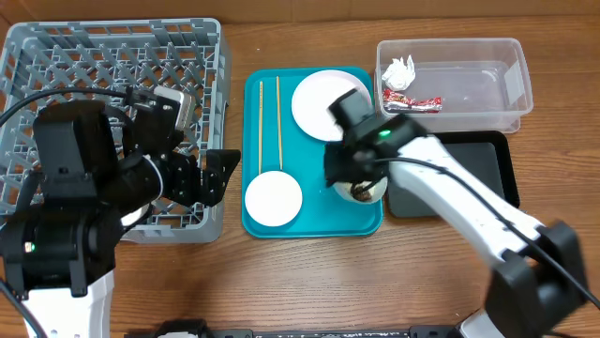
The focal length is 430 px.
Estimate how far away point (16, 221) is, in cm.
35.1
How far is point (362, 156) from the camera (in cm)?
58.4
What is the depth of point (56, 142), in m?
0.371
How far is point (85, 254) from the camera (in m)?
0.347
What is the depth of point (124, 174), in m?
0.445
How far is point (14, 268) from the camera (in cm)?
34.5
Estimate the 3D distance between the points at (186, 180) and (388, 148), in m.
0.251
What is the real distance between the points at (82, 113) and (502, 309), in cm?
46.2
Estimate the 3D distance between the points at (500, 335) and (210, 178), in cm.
42.1
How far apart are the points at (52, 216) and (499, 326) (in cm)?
47.2
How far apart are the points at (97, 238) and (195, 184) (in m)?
0.167
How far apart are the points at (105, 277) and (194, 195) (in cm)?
14.8
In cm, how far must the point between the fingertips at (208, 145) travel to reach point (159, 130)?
6.6
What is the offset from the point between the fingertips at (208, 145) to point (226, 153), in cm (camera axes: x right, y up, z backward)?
3.6, -1.4, 6.8
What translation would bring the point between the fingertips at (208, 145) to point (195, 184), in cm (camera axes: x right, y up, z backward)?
-0.1, -5.1, 7.0
